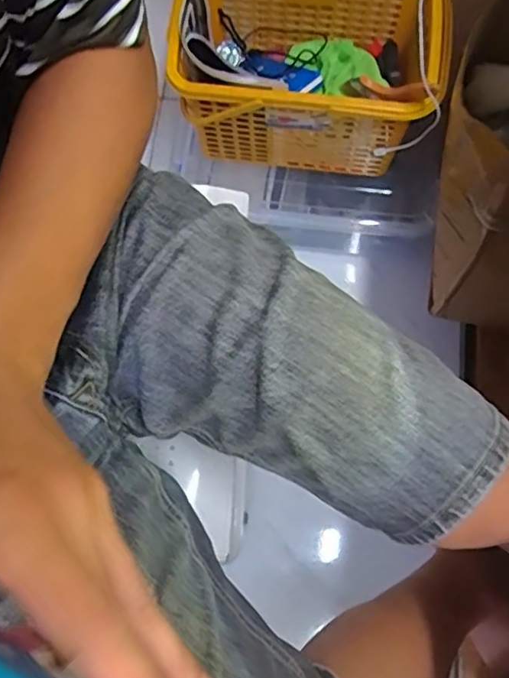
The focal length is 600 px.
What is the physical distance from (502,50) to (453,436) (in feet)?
2.20

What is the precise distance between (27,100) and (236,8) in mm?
673

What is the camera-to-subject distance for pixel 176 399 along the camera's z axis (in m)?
0.44

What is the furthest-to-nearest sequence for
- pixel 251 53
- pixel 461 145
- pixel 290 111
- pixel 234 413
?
pixel 251 53
pixel 290 111
pixel 461 145
pixel 234 413

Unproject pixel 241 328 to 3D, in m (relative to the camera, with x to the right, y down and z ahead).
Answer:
(-0.008, -0.007, 0.399)

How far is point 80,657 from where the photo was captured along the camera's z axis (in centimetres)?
17.2

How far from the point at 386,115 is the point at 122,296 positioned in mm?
474

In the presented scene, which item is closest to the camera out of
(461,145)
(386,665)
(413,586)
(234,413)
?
(234,413)

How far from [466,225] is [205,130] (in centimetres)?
38.1

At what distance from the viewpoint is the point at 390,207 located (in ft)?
3.08

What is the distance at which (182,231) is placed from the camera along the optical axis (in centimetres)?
42.6

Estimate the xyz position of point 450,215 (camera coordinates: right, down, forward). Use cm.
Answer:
(24.6, -15.4, 75.2)

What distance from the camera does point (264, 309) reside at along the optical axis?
39.5 centimetres

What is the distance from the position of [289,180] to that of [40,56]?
2.280 feet

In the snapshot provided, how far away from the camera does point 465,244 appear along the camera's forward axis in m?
0.74

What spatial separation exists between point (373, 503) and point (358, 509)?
15mm

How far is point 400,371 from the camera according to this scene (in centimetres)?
38.2

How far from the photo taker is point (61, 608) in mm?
176

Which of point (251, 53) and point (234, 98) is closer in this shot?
point (234, 98)

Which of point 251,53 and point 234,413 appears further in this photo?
point 251,53

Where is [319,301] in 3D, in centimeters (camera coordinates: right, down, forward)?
(4.4, -2.5, 40.5)

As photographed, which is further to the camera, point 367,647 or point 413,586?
point 413,586

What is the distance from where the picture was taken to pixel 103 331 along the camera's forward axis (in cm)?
41.0
